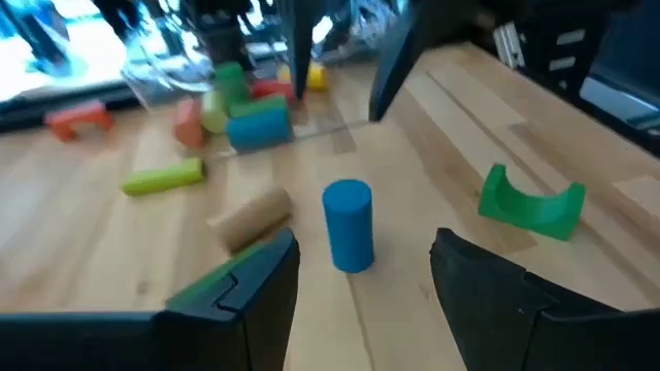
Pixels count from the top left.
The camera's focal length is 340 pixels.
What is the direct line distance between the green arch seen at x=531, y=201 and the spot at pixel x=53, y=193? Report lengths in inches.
17.6 inches

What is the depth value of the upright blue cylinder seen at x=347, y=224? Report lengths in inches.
7.7 inches

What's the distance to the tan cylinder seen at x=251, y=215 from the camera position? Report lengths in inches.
9.8 inches

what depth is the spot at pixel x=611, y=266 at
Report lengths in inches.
8.2 inches

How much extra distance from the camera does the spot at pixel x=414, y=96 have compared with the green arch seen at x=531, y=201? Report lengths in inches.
6.3 inches

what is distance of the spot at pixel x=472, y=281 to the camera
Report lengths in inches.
3.1 inches

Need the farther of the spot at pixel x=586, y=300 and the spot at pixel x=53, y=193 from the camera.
the spot at pixel x=53, y=193

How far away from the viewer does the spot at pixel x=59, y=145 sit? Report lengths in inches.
16.5 inches

